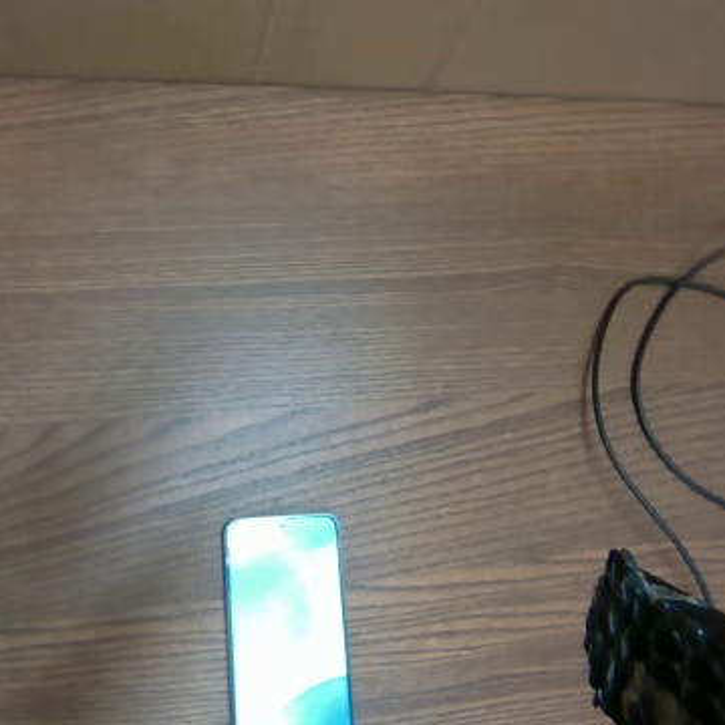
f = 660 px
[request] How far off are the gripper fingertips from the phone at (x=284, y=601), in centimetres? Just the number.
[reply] 34.9
